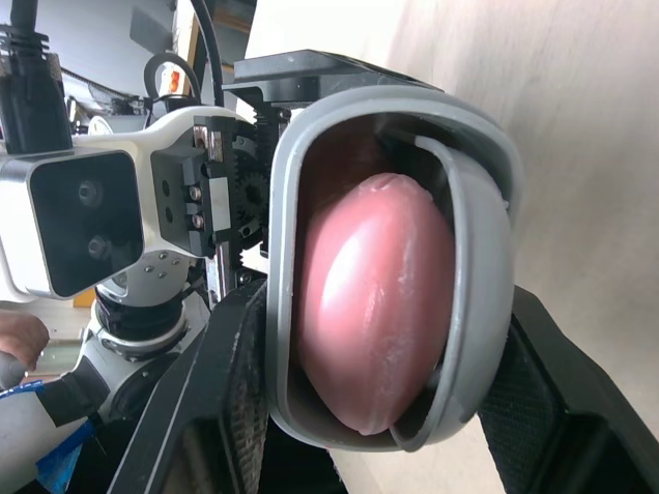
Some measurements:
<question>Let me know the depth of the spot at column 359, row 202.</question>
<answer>6.4 centimetres</answer>
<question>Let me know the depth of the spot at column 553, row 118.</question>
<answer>13.8 centimetres</answer>
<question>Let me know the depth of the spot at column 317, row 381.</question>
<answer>6.8 centimetres</answer>
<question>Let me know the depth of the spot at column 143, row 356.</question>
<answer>29.2 centimetres</answer>
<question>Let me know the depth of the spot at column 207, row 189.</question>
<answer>13.8 centimetres</answer>
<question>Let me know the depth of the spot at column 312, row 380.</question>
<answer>7.0 centimetres</answer>
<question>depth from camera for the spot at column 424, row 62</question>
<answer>20.8 centimetres</answer>
